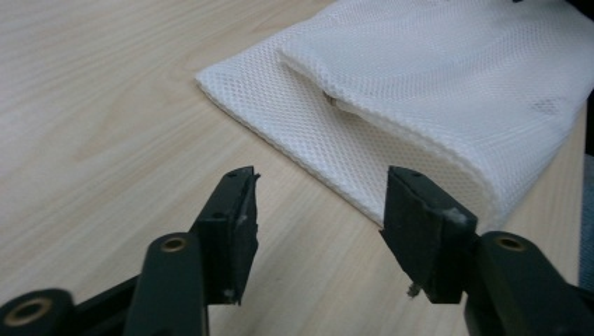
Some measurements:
The surface at (x=201, y=181) sits 6 in from the camera.
The surface at (x=217, y=41) sits 9 in from the camera.
The surface at (x=157, y=118) sits 7 in from the camera.
The surface at (x=231, y=42) sits 9 in from the camera.
The surface at (x=331, y=177) sits 7 in from the camera.
The surface at (x=122, y=73) sits 7 in from the camera.
Seen from the camera, the surface at (x=10, y=217) lies at a depth of 5 in.
Straight-line distance, the surface at (x=122, y=73) to the surface at (x=231, y=42): 3 in.
